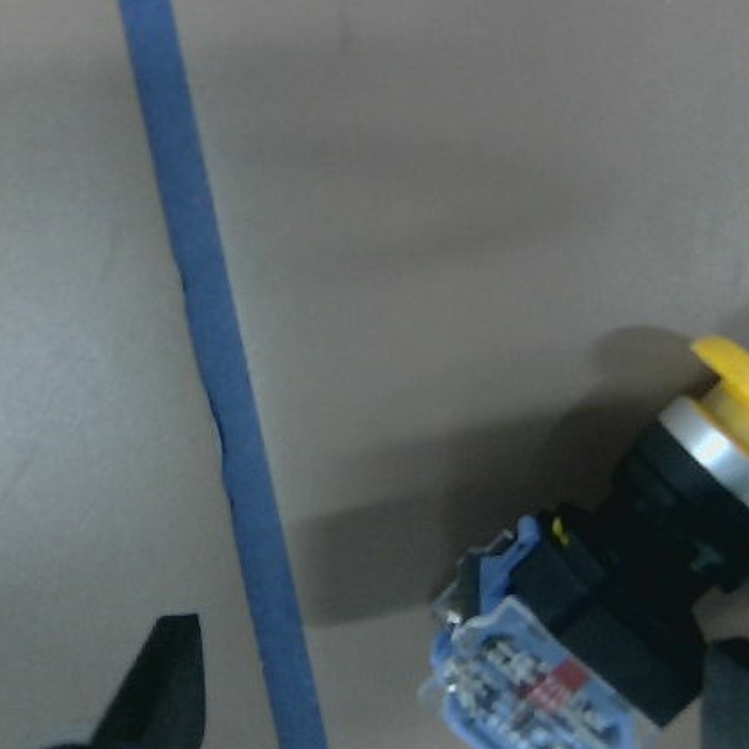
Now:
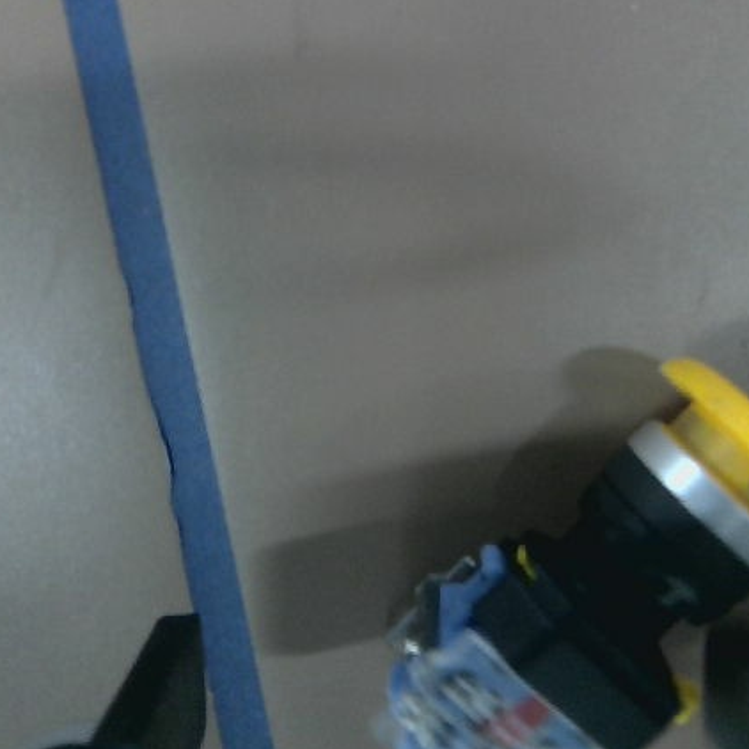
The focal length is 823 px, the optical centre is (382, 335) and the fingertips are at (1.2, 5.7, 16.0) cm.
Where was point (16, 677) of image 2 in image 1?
[75, 645]
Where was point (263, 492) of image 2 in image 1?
[310, 467]
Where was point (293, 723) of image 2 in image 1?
[340, 690]
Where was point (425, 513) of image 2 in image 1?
[466, 484]
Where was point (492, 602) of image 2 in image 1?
[530, 570]
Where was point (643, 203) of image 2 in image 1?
[677, 188]
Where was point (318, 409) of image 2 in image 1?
[363, 386]
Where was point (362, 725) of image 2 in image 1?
[408, 691]
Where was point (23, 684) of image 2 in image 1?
[82, 651]
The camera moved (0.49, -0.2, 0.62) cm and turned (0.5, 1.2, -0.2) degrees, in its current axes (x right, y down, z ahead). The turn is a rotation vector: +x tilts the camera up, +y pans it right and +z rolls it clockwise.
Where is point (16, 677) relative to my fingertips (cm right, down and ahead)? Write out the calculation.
In image 1: (75, 645)
Lens distortion: small
Corrected for the turn = (75, 645) rotated by (-0.5, -1.2, 0.2) degrees = (53, 655)
Disparity in x = 53 - 16 = 37 px
Pixels from centre = 53 - 382 = -329 px
Depth = (focal length × move right - pixels from centre × move ahead) / disparity = (823 × 0.49 - (-329) × 0.62) / 37 = (403.27 - (-203.98)) / 37 = 607.25 / 37 = 16.4 cm
Right of the camera = (x - centre x) × depth / focal length = (16 - 382) × 16.4 / 823 = -7.3 cm
Down from the camera = (y - centre y) × depth / focal length = (677 - 335) × 16.4 / 823 = 6.8 cm
Offset = (right, down, depth) - fingertips = (-7.3, 6.8, 16.4) - (1.2, 5.7, 16.0) = (-8.5, 1.1, 0.4) cm
Between the fingers? no
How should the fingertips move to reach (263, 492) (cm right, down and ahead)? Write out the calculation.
In image 1: (310, 467)
Lens distortion: small
Corrected for the turn = (310, 467) rotated by (-0.5, -1.2, 0.2) degrees = (292, 474)
Disparity in x = 292 - 263 = 29 px
Pixels from centre = 292 - 382 = -90 px
Depth = (focal length × move right - pixels from centre × move ahead) / disparity = (823 × 0.49 - (-90) × 0.62) / 29 = (403.27 - (-55.8)) / 29 = 459.07 / 29 = 15.8 cm
Right of the camera = (x - centre x) × depth / focal length = (263 - 382) × 15.8 / 823 = -2.3 cm
Down from the camera = (y - centre y) × depth / focal length = (492 - 335) × 15.8 / 823 = 3.0 cm
Offset = (right, down, depth) - fingertips = (-2.3, 3.0, 15.8) - (1.2, 5.7, 16.0) = (-3.5, -2.7, -0.2) cm
Between the fingers? no
